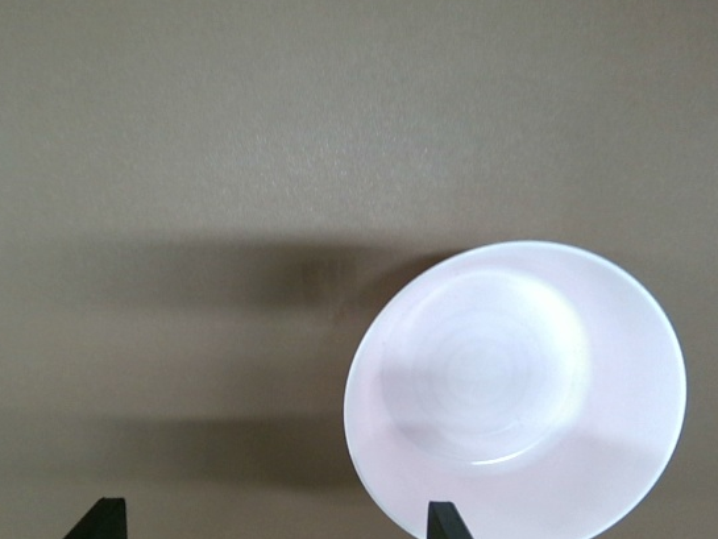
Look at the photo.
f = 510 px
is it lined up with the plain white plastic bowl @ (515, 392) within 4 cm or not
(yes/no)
No.
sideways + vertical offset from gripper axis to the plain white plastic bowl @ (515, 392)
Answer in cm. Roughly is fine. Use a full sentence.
The in-plane displacement from the gripper axis to the plain white plastic bowl @ (515, 392) amounts to 10 cm to the right and 3 cm up.
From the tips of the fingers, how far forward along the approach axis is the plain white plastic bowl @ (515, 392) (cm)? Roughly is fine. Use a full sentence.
Only counting the approach direction, the plain white plastic bowl @ (515, 392) is forward of the fingertip plane by 5 cm.
